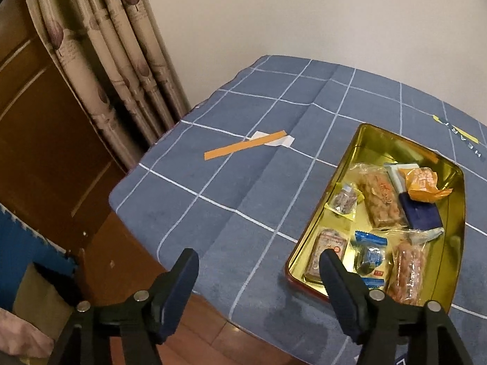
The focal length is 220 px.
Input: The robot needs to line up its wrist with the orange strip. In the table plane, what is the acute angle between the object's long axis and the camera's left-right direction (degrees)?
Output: 12
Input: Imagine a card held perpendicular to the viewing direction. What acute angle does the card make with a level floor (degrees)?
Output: 39
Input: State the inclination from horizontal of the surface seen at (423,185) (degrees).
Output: 12
